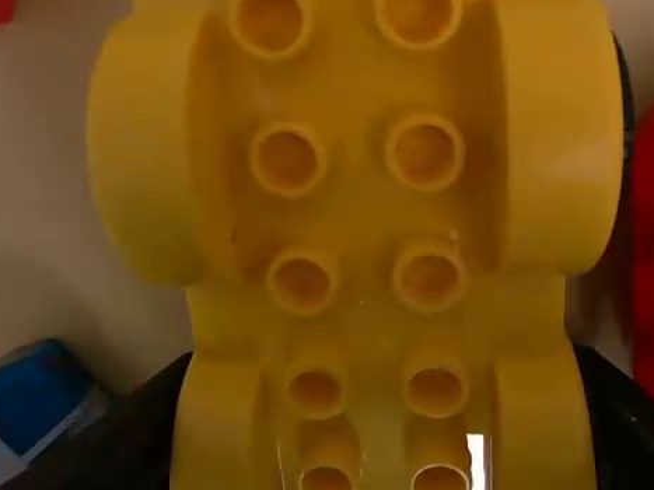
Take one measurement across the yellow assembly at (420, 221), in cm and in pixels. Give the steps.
Actual size ≈ 5.3 cm
Edge pixels: (104, 221), (612, 221)
Size in pixels = 612 - 104 = 508 px
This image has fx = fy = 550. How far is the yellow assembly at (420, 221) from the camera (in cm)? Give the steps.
Distance = focal length × actual size / size in pixels = 550 × 5.3 / 508 = 5.7 cm
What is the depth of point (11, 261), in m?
0.098
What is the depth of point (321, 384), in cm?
7.3
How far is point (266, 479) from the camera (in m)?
0.072
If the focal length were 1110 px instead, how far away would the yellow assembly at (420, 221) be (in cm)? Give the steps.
Distance = focal length × actual size / size in pixels = 1110 × 5.3 / 508 = 11.6 cm
